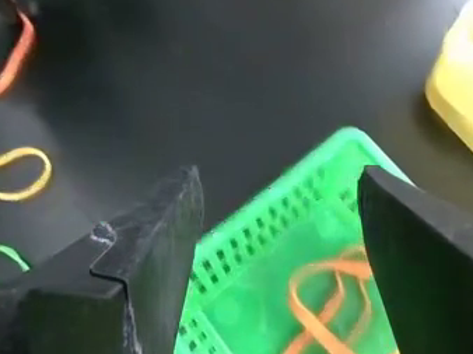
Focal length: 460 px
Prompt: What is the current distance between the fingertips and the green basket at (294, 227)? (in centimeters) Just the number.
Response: 13

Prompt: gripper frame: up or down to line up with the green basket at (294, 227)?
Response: down

